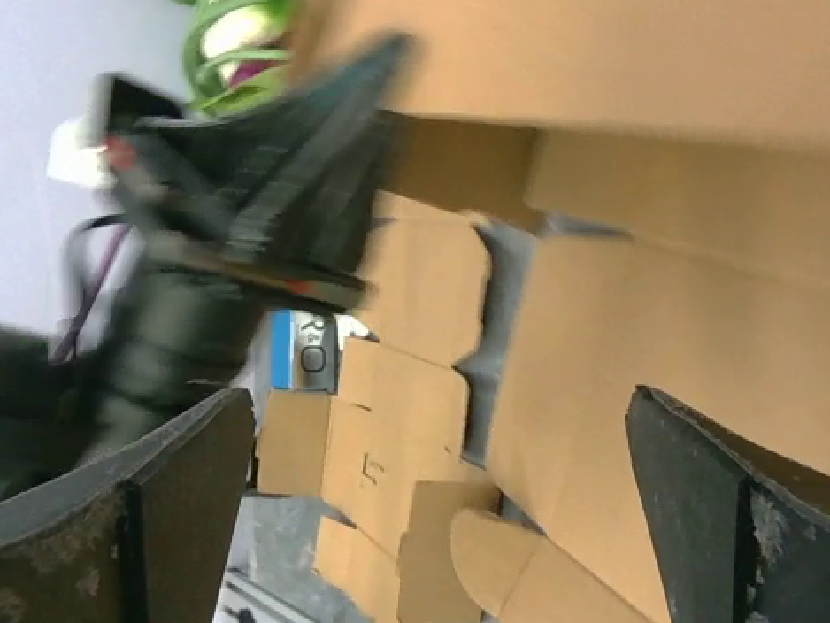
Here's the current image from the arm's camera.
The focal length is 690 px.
Seen from the wrist camera, is moving the cardboard at pixel (374, 446) toward the box at pixel (783, 105) a move to the right or to the left?
right

in terms of distance from the camera, is the cardboard at pixel (374, 446) farther or closer than the box at pixel (783, 105)?
farther

If the box at pixel (783, 105) were slid to the cardboard at pixel (374, 446), which way would it move in the image, down or up?
down

